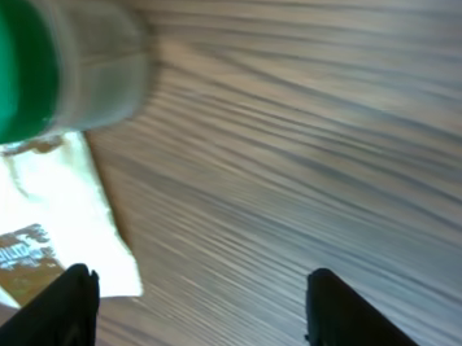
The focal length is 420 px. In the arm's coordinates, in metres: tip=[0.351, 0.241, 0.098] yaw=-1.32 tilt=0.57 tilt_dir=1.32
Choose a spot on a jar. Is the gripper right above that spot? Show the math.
Jar: at (35, 56)
Spot straight below the gripper: (331, 180)
Gap right in the image ≈ -0.093 m
Gap up in the image ≈ 0.054 m
Image right, in the arm's axes = (cos(yaw), sin(yaw)) = (cos(-1.32), sin(-1.32)) = (0.248, -0.969)
Image up, in the arm's axes = (-sin(yaw), cos(yaw)) = (0.969, 0.248)
Move = gap right * image right + gap up * image up = -0.093 * (0.248, -0.969) + 0.054 * (0.969, 0.248) = (0.029, 0.104) m
Target = tip + move = (0.351, 0.241) + (0.029, 0.104) = (0.380, 0.345) m
Distance to move = sqrt(0.029^2 + 0.104^2) = 0.108 m
Lined up (within 0.02 m)? 0.108 >= 0.02, so no
